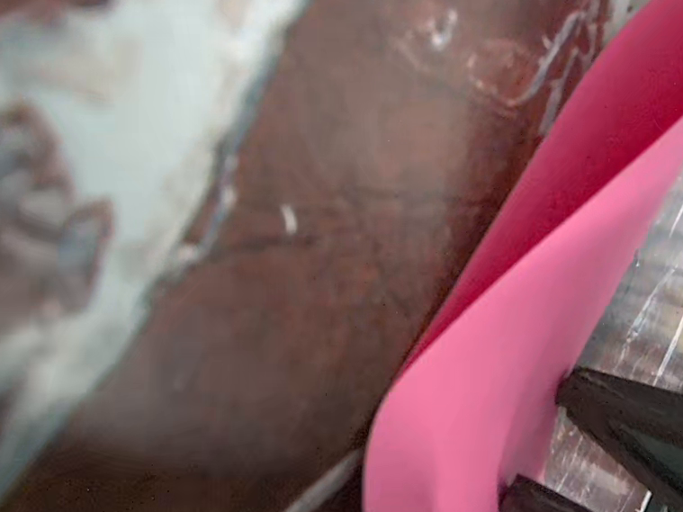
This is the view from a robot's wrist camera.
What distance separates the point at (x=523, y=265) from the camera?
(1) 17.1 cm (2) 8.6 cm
2
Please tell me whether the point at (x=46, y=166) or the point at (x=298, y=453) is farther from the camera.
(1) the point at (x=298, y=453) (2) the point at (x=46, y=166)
1
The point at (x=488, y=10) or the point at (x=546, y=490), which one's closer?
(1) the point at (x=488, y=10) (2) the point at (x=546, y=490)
1
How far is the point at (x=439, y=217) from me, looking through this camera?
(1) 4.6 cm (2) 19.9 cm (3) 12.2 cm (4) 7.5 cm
4
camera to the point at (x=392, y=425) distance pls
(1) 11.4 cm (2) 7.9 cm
2
